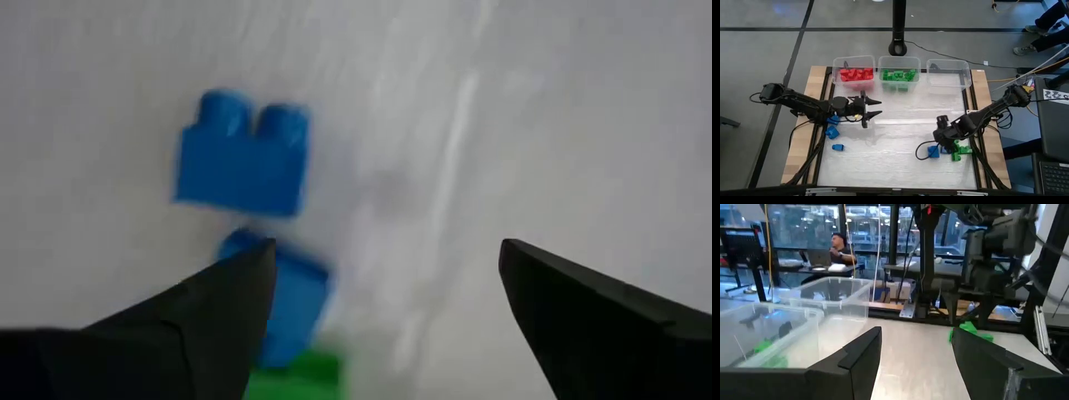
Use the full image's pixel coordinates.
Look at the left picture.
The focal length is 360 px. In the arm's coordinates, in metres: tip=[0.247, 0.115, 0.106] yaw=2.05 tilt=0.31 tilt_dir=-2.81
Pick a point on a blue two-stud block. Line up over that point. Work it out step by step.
Blue two-stud block: at (241, 156)
Spot straight below the gripper: (363, 221)
Offset right in the picture ~ -0.063 m
Offset up in the picture ~ 0.037 m
Picture right, in the arm's axes = (cos(yaw), sin(yaw)) = (cos(2.05), sin(2.05)) = (-0.461, 0.887)
Picture up, in the arm's axes = (-sin(yaw), cos(yaw)) = (-0.887, -0.461)
Move = offset right * picture right + offset up * picture up = -0.063 * (-0.461, 0.887) + 0.037 * (-0.887, -0.461) = (-0.004, -0.073) m
Target = tip + move = (0.247, 0.115) + (-0.004, -0.073) = (0.243, 0.042) m
Distance to move = sqrt((-0.004)**2 + (-0.073)**2) = 0.073 m
Already lined up (within 0.02 m)? 0.073 >= 0.02, so no
